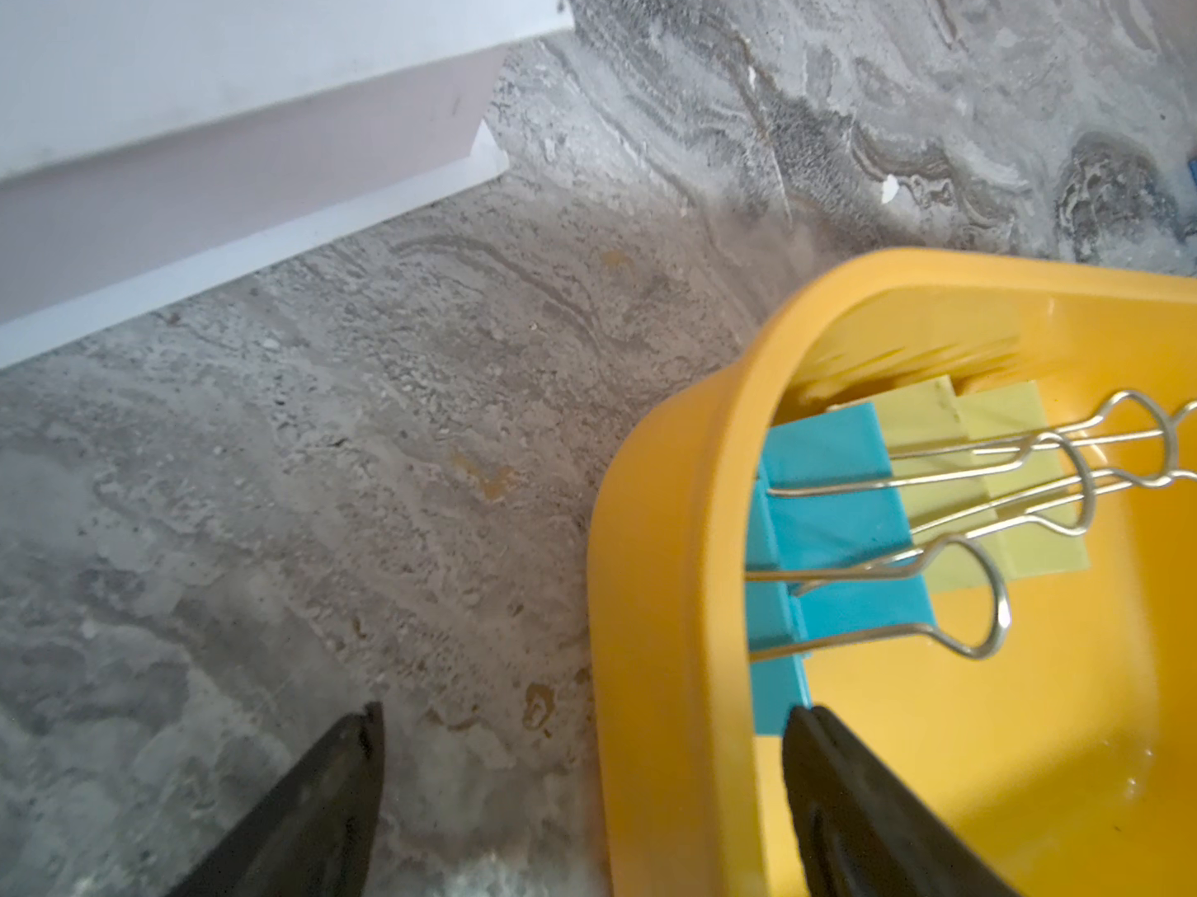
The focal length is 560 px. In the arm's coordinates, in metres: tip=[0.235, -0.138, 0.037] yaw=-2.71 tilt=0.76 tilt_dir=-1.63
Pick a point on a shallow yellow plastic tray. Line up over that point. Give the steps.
Shallow yellow plastic tray: at (1161, 751)
Where the gripper would land: (588, 721)
Gap right in the image ~ 0.222 m
Gap up in the image ~ -0.043 m
Image right, in the arm's axes = (cos(yaw), sin(yaw)) = (cos(-2.71), sin(-2.71)) = (-0.908, -0.418)
Image up, in the arm's axes = (-sin(yaw), cos(yaw)) = (0.418, -0.908)
Move = gap right * image right + gap up * image up = 0.222 * (-0.908, -0.418) + (-0.043) * (0.418, -0.908) = (-0.220, -0.054) m
Goal = tip + move = (0.235, -0.138) + (-0.220, -0.054) = (0.015, -0.192) m
Distance to move = sqrt((-0.220)**2 + (-0.054)**2) = 0.227 m
Lined up to begin with (within 0.02 m)? 0.227 >= 0.02, so no
